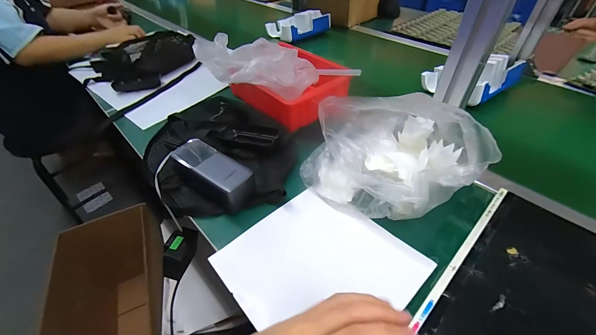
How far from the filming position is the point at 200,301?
0.692 m

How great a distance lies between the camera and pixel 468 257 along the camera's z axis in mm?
327

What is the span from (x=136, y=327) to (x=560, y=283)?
131.7 centimetres

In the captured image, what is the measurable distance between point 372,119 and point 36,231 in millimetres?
1571

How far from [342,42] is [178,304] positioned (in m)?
0.999

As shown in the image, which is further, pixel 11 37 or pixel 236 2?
pixel 236 2

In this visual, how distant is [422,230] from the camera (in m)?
0.359

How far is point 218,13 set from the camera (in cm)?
205.4

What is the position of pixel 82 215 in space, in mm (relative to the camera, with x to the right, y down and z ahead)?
(-1053, 233, 1305)

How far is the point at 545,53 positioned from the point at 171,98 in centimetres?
122.1

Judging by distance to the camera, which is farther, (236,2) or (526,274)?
(236,2)

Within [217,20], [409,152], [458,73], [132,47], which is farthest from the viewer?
[217,20]

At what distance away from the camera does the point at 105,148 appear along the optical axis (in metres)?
1.335

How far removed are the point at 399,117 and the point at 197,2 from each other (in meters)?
2.060

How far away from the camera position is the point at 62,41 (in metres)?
0.811

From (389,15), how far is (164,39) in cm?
83.4

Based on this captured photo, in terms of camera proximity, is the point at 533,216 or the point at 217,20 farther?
the point at 217,20

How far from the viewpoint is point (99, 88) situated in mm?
672

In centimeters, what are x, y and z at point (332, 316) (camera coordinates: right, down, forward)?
(2.4, 10.4, 18.7)

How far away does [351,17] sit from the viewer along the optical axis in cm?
92.5

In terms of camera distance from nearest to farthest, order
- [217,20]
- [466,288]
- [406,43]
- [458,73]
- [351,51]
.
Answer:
[466,288] < [458,73] < [406,43] < [351,51] < [217,20]

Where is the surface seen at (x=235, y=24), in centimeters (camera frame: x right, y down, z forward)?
(-50.9, -116.7, 217.1)

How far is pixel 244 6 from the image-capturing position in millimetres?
2129
